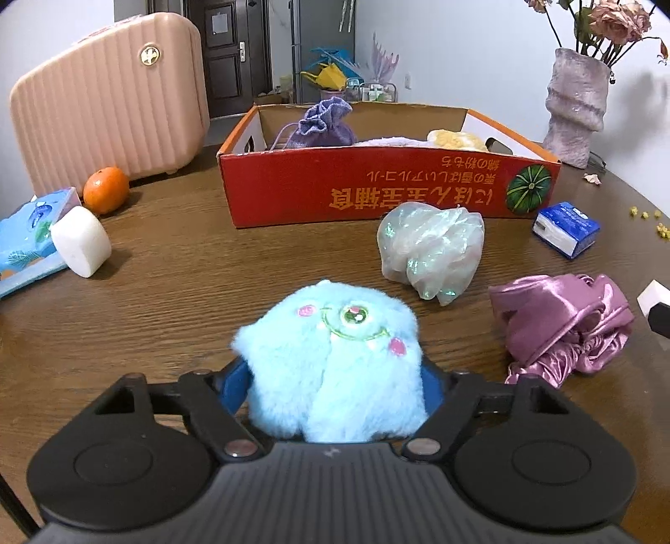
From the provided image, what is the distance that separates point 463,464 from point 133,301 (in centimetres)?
23.2

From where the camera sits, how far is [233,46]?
10.747 ft

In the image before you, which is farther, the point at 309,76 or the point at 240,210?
the point at 309,76

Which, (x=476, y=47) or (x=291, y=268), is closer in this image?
(x=291, y=268)

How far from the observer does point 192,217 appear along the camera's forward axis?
0.287 m

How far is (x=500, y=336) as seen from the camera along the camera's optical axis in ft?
0.579

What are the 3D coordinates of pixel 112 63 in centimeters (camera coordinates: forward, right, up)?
(24.0, -27.3, 26.8)

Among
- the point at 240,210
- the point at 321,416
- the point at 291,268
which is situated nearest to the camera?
the point at 321,416

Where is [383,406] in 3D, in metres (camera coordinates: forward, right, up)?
(0.114, 0.019, -0.049)

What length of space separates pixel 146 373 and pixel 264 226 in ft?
0.525

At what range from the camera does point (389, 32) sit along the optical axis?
5.120ft

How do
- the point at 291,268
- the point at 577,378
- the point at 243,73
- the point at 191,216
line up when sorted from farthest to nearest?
1. the point at 243,73
2. the point at 191,216
3. the point at 291,268
4. the point at 577,378

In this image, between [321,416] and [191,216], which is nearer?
[321,416]

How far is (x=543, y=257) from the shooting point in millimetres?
237

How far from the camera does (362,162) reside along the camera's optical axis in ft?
0.761

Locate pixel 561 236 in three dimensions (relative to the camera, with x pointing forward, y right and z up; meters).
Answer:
(0.232, 0.211, 0.041)

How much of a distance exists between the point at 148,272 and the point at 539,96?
108.2 cm

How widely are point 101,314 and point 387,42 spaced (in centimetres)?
223.0

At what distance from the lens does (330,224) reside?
0.882 ft

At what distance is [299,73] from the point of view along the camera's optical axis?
2.335m

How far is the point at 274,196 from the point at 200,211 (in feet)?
0.331

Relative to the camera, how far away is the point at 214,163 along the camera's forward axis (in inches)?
15.82

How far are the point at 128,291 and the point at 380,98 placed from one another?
184.4 centimetres
